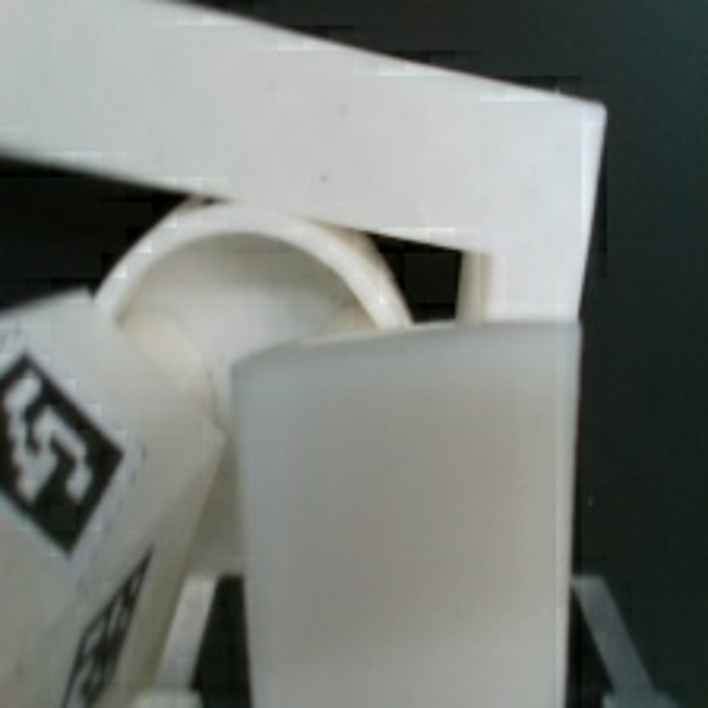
> Estimate the real-world distance between the blank white block at [412, 523] and the round seat at [238, 286]. Tell me briefly.
roughly 0.077 m
> From the camera's point of view, which is nearer: the spot at [333, 323] or the spot at [270, 146]? Answer in a sentence.
The closer one is the spot at [270, 146].
> Camera distance of the tagged leg at [80, 475]? Tell me briefly.
Estimated at 0.084 m.
> Estimate depth: the blank white block at [412, 523]. Answer in a sentence.
It's 0.068 m away.
> The round seat at [238, 286] — depth? Tell me briefly.
0.131 m or so.
